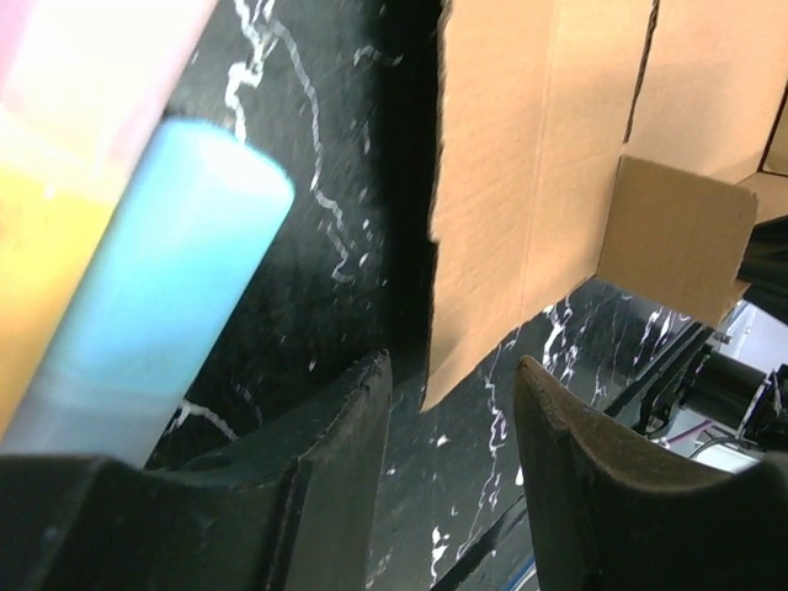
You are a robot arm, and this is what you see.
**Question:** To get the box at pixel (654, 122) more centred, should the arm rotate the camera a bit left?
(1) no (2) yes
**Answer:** 1

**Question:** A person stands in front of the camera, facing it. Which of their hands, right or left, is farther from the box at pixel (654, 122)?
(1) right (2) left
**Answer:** 1

